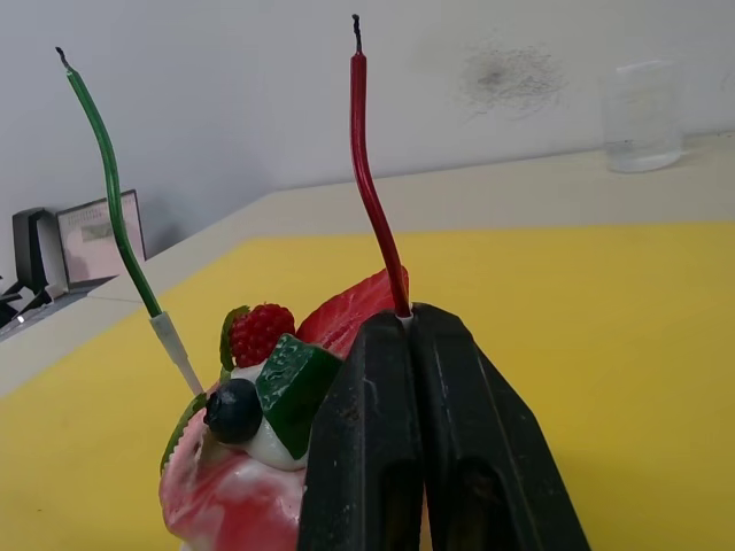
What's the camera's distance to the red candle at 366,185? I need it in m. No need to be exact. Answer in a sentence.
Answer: The distance between the lens and the red candle at 366,185 is 0.10 m.
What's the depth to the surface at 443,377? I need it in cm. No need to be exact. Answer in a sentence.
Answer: Along the camera's viewing axis, the surface at 443,377 is 7 cm out.
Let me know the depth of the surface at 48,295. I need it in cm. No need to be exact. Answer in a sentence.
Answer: In this image, the depth of the surface at 48,295 is roughly 116 cm.
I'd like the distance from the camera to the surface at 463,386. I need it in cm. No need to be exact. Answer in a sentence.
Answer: In this image, the depth of the surface at 463,386 is roughly 7 cm.
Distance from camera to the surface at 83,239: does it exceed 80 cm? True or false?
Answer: True.
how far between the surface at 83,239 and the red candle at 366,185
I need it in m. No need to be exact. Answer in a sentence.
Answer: The real-world distance between the surface at 83,239 and the red candle at 366,185 is approximately 1.23 m.
